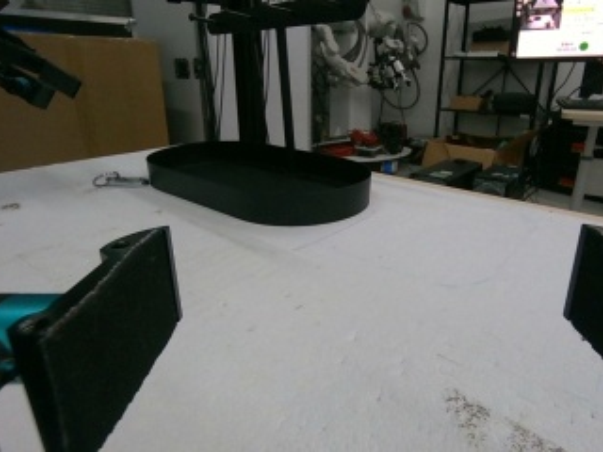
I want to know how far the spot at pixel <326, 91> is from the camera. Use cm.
Its depth is about 284 cm.
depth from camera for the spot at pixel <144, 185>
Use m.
Estimated at 0.50 m.
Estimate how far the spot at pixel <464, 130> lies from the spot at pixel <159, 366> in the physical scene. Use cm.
Estimated: 346 cm.
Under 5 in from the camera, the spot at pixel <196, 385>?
Nope.
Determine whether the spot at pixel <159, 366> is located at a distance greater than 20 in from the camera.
Nope.
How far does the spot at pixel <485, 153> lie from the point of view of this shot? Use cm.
The camera is 240 cm from the spot at pixel <485, 153>.
